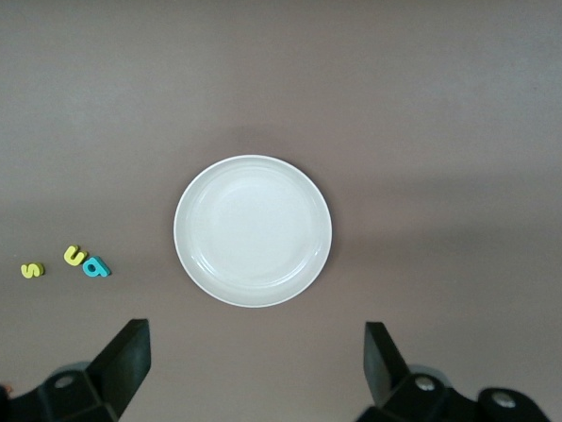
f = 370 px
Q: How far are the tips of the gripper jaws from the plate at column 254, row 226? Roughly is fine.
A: ~0.32 m
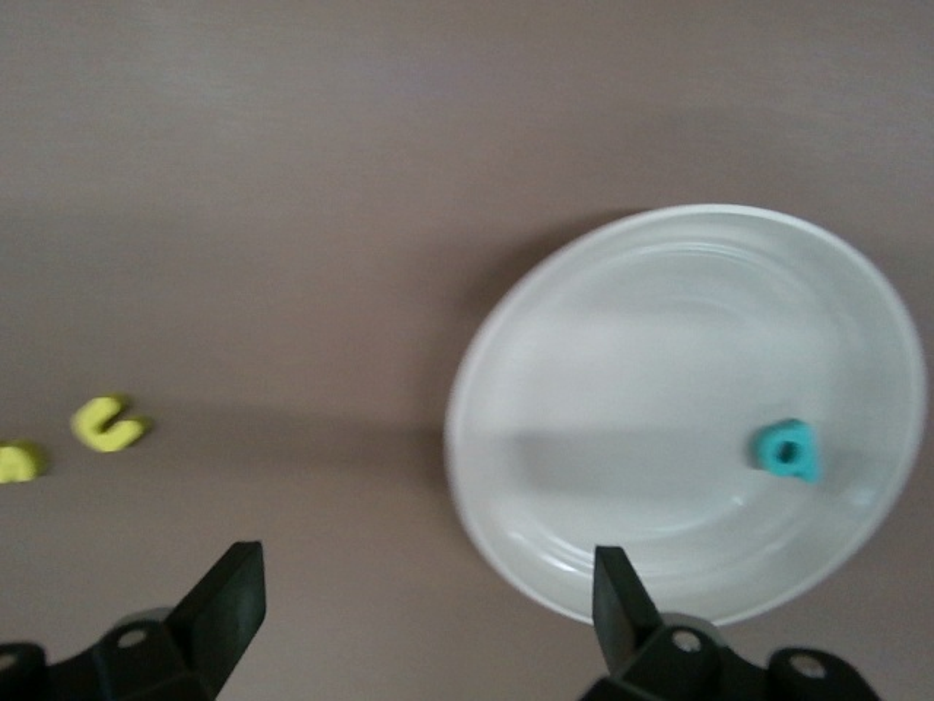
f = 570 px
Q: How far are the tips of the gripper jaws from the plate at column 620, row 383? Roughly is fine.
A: ~0.13 m
